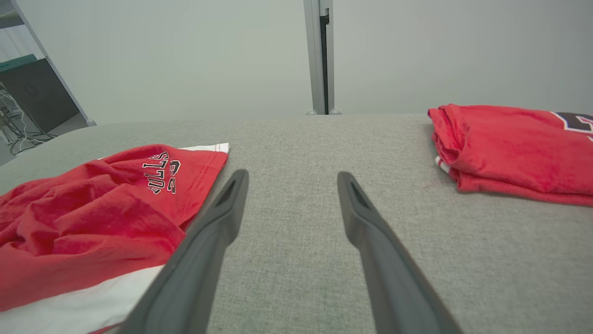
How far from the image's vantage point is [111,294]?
0.16 m

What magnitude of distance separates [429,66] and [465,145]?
466mm

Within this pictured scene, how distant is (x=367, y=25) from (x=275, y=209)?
0.54 meters

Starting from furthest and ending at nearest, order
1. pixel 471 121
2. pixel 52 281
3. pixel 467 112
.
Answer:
1. pixel 467 112
2. pixel 471 121
3. pixel 52 281

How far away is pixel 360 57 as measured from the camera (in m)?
0.59

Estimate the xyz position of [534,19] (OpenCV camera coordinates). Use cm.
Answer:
(52.2, -31.4, 46.2)

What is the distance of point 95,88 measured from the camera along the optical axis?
2.749 feet

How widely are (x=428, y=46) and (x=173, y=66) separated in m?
0.73

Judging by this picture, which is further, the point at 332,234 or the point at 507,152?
the point at 507,152

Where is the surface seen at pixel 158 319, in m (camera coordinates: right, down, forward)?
(-0.031, 0.036, 0.050)

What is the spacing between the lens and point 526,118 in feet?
0.82

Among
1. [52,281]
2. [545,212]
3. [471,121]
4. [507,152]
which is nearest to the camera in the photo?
[52,281]

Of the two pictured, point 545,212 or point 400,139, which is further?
point 400,139

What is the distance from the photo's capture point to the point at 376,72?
0.60 m

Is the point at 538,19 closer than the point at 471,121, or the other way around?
the point at 471,121

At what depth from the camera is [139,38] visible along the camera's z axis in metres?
0.68

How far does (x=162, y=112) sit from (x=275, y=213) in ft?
2.66

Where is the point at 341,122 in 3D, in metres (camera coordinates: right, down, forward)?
(0.071, -0.065, 0.359)

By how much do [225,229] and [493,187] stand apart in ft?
0.75

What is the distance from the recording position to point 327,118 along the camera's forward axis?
0.38 meters

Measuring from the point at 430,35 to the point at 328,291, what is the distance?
0.62m

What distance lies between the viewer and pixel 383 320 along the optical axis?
60 millimetres

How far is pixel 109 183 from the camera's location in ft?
0.70
